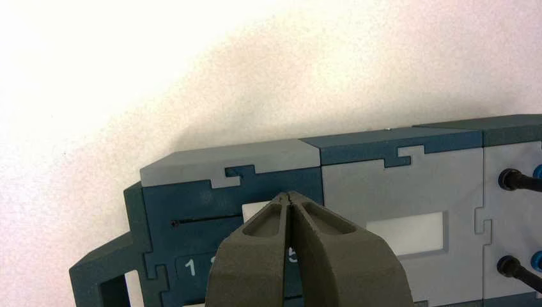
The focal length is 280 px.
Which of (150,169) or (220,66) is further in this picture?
(220,66)

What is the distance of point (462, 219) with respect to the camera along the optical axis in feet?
0.549

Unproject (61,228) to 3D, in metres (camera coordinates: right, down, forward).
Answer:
(-0.178, 0.061, 0.233)

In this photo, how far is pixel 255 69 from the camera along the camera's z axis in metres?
0.229

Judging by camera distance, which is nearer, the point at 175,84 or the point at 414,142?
the point at 414,142

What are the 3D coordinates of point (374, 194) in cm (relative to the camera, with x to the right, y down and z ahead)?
(6.0, 2.3, 16.1)

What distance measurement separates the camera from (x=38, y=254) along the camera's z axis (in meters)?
0.235

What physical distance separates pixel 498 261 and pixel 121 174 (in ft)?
0.917

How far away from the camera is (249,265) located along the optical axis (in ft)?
0.236

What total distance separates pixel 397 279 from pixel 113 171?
0.230m

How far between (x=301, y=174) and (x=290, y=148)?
0.066 feet

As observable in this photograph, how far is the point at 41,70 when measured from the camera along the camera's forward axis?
21.6 centimetres

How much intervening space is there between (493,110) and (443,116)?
0.049 meters

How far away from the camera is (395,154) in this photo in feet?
0.520

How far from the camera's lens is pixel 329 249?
0.079m

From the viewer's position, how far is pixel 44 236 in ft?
0.764

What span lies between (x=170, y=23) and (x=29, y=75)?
0.388ft

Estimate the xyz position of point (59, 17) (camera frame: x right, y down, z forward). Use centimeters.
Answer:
(-16.3, -10.7, 21.2)

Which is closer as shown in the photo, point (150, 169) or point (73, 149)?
point (150, 169)

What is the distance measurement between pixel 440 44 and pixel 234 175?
21.8cm

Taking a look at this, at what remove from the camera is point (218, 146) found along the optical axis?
235mm
